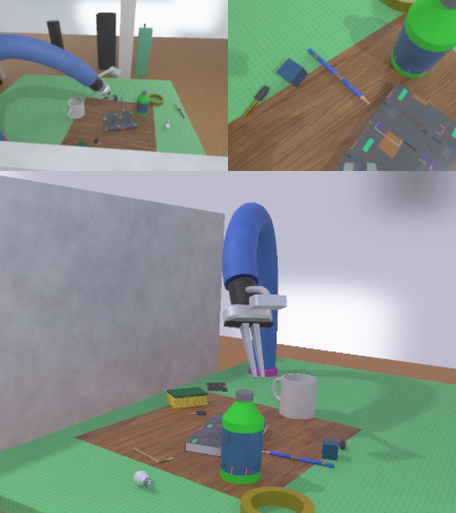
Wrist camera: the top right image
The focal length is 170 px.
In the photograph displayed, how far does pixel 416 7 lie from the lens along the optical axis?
0.607ft

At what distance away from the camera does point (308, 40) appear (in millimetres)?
311

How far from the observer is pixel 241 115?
0.279m

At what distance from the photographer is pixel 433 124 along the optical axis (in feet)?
0.761

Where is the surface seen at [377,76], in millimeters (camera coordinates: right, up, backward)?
(60, 15, -280)

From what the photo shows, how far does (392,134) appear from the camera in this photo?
0.233m

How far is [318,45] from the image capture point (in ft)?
1.006

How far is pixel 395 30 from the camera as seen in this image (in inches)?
11.95

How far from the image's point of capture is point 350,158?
0.229 meters

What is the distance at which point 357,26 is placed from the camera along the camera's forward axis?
312 mm
